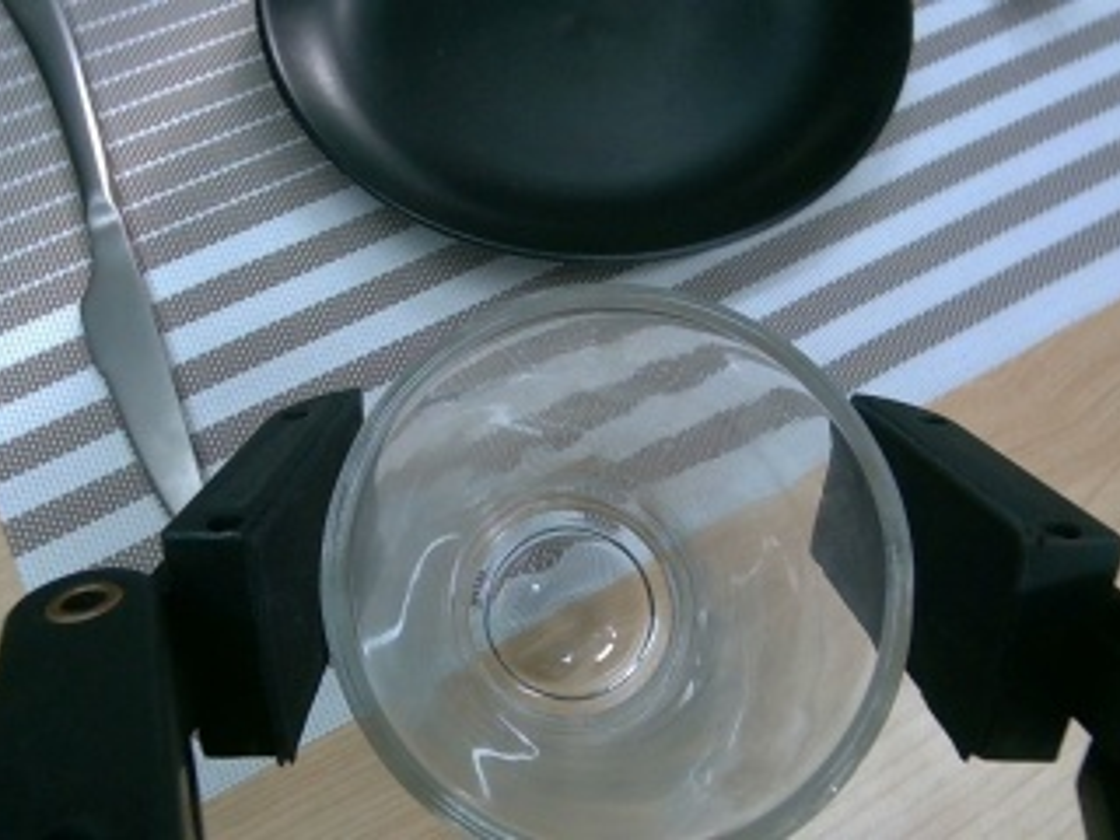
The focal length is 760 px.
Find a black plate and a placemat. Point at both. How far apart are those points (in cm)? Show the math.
Black plate: at (621, 131), depth ~ 25.0 cm
Placemat: at (1065, 166), depth ~ 26.2 cm
Offset in the image plane ~ 15.7 cm
Depth offset = 26.2 - 25.0 = 1.2 cm
Total distance = sqrt(offset in the image plane**2 + depth offset**2) = sqrt(15.7**2 + 1.2**2) = 15.7 cm
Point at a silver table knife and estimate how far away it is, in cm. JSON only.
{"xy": [120, 334], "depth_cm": 22.7}
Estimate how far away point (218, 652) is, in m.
0.07
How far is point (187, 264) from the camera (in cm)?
23.7
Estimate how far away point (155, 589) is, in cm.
7.1
